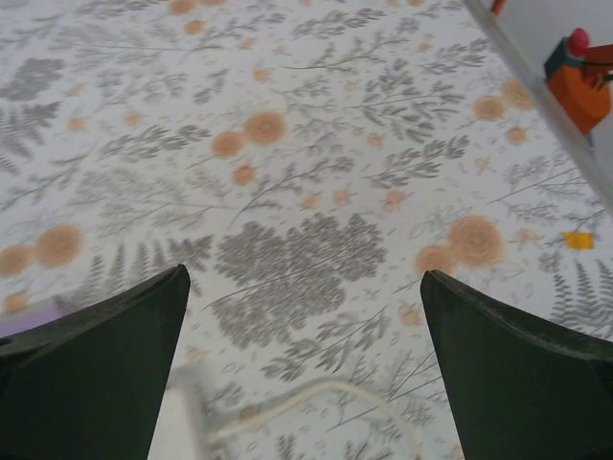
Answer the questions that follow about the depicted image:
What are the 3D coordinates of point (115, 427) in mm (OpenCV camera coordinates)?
(-49, 50, 94)

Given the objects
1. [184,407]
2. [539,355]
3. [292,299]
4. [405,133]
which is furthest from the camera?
[405,133]

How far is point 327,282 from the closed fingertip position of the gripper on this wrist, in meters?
0.168

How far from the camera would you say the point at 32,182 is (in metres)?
0.357

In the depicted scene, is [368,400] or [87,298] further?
[87,298]

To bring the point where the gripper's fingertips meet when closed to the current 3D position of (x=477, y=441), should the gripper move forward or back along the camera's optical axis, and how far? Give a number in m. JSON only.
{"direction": "back", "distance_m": 0.050}

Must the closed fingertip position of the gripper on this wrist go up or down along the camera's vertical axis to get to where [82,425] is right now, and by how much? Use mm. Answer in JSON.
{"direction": "down", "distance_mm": 24}

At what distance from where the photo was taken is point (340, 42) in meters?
0.408

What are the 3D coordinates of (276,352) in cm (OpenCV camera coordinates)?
(-2.5, 9.7, 29.5)

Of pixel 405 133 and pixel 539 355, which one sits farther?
pixel 405 133

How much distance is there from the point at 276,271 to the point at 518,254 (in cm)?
20.6

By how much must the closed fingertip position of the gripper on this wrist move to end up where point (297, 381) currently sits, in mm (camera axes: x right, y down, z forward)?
(-7, 98, 138)

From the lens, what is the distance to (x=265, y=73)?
396 millimetres

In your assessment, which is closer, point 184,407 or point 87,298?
point 184,407

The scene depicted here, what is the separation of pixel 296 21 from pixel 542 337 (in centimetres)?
43.1

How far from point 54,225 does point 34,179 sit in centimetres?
5.7

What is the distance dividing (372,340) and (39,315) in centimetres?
27.5

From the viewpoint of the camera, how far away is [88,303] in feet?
1.031

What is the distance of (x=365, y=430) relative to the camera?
10.77 inches

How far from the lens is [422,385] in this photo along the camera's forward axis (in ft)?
0.928

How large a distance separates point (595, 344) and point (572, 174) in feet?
1.090

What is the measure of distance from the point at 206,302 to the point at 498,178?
0.282 meters

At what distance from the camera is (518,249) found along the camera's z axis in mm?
318

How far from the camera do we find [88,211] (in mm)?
345

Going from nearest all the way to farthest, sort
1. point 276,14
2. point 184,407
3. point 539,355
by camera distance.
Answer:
point 539,355 < point 184,407 < point 276,14

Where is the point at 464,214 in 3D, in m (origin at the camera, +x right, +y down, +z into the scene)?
(0.137, -0.013, 0.332)

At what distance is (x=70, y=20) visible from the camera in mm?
432
